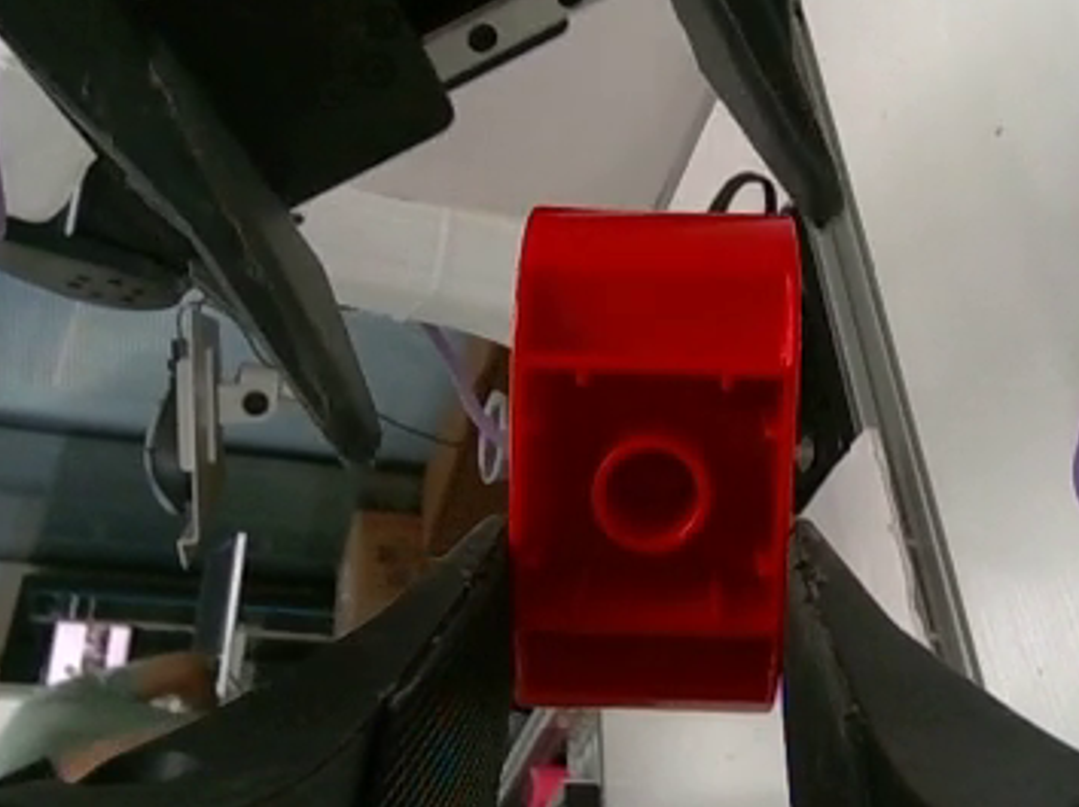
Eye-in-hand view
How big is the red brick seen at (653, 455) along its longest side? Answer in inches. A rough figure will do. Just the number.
2
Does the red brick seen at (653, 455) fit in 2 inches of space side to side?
Yes
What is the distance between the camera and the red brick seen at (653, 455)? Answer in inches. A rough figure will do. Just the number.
5
